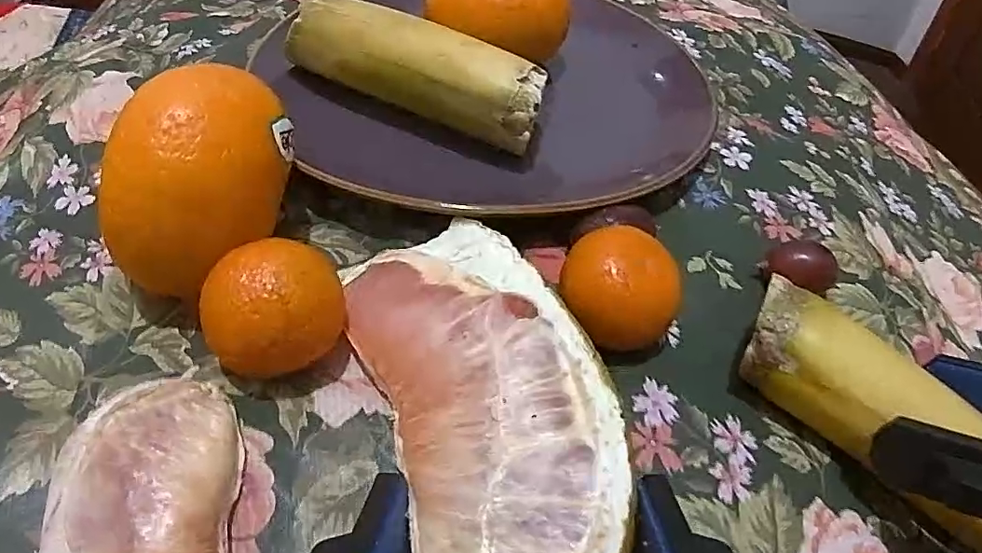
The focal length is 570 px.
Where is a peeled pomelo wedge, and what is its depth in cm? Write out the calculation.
Position in the image: (511, 436)
Edges: (404, 471), (621, 413)
Apparent size = √((621 − 404)² + (471 − 413)²) = 225 px
Physical size ≈ 4.9 cm
Depth = focal length × physical size / apparent size = 570 × 4.9 / 225 = 12.4 cm
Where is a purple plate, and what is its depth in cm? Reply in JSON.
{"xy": [629, 108], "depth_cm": 22.6}
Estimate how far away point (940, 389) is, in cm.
12.8
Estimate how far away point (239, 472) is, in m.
0.117
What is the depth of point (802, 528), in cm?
12.7
